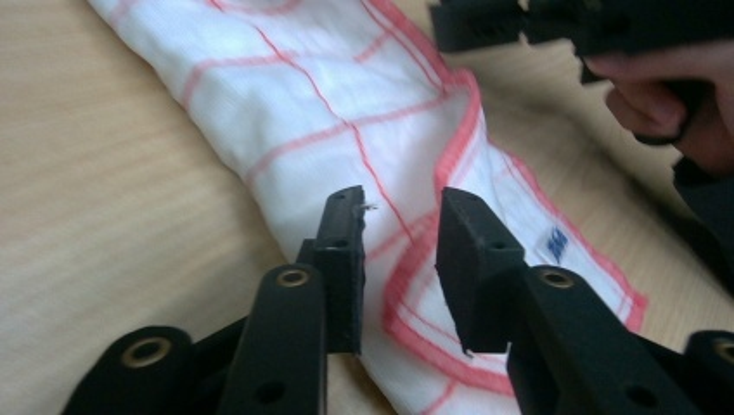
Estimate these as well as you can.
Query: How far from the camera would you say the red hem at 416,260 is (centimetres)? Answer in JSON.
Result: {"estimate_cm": 11.8}
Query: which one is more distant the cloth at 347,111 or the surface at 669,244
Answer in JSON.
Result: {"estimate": "surface at 669,244"}
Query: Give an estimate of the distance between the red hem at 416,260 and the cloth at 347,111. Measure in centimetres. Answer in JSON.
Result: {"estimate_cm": 6.9}
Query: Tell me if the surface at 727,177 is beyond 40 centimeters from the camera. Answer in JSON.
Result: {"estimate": false}
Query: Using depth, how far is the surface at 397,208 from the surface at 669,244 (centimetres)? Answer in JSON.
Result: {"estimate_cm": 18.9}
